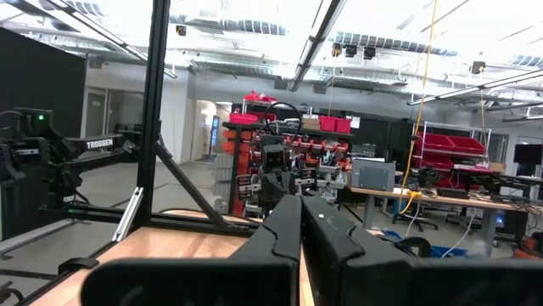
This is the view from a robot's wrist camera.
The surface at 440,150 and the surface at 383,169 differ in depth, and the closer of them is the surface at 383,169.
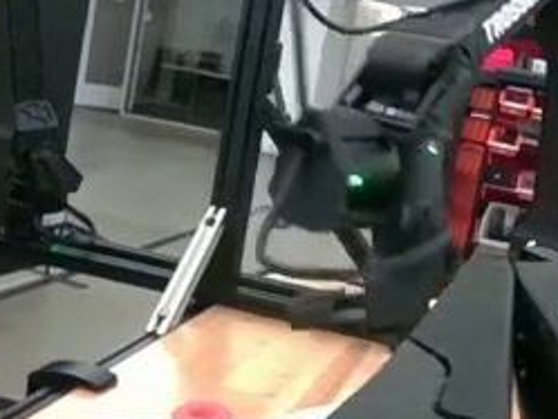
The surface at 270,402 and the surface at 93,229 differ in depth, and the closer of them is the surface at 270,402.
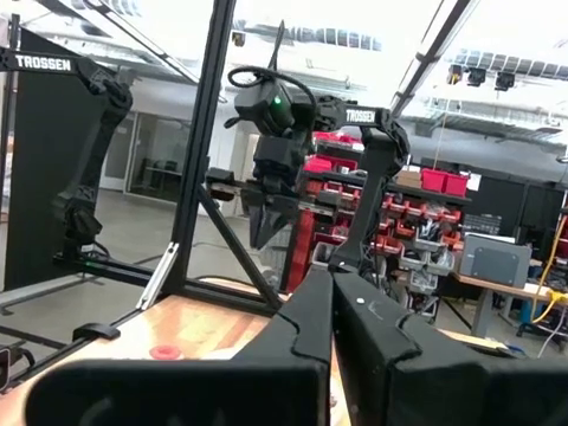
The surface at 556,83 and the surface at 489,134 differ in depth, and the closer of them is the surface at 556,83.
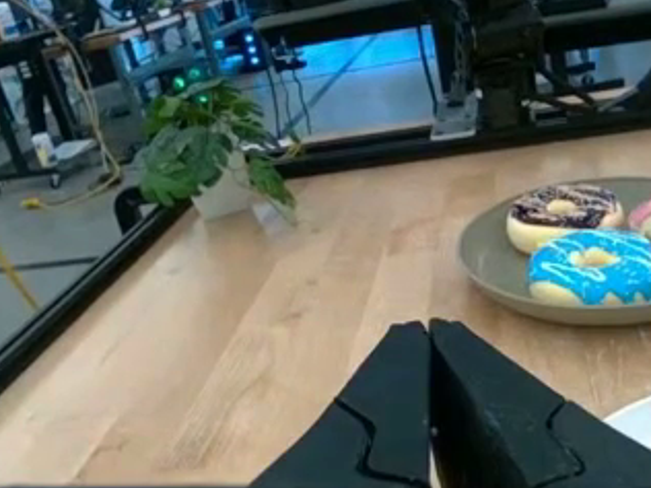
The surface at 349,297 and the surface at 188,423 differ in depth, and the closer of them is the surface at 188,423.
